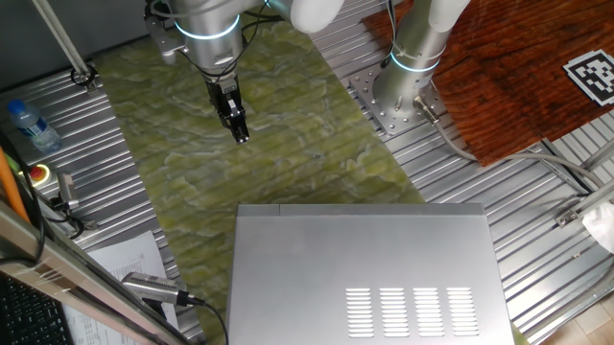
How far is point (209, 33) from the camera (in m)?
0.667
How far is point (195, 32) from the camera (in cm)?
66.5
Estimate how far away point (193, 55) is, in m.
0.719
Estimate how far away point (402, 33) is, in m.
1.022
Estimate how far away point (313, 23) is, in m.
0.637
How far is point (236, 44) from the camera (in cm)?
72.6
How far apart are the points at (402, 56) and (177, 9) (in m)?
0.598
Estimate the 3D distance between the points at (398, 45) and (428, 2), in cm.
16.4
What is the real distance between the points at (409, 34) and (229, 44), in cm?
47.5
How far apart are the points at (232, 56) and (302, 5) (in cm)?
17.9
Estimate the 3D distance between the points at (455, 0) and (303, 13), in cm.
42.5
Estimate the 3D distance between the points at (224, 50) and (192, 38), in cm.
5.1
